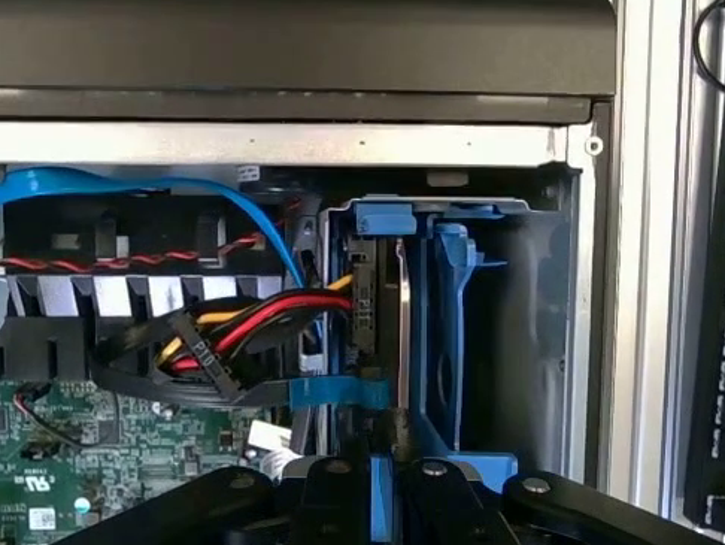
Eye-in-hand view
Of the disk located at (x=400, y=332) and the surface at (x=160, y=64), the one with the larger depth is the disk located at (x=400, y=332).
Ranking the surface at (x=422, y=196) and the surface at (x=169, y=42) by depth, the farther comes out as the surface at (x=422, y=196).
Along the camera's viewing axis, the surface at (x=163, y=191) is 21 centimetres out.
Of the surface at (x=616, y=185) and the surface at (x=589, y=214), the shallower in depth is the surface at (x=589, y=214).
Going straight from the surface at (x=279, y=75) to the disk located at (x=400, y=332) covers 8 centimetres.
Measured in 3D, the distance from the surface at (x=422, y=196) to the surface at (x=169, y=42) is 8 centimetres.
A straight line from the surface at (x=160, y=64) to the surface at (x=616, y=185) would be 28 centimetres long.
